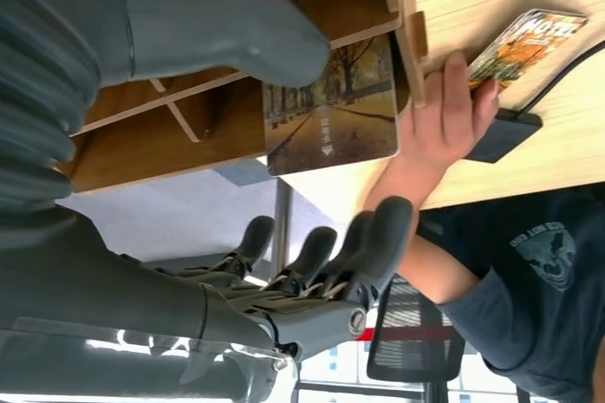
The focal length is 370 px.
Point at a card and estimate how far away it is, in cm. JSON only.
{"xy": [330, 117], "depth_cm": 13.2}
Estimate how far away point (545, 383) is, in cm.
49.6
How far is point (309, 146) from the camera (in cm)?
13.4
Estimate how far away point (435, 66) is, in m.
0.254
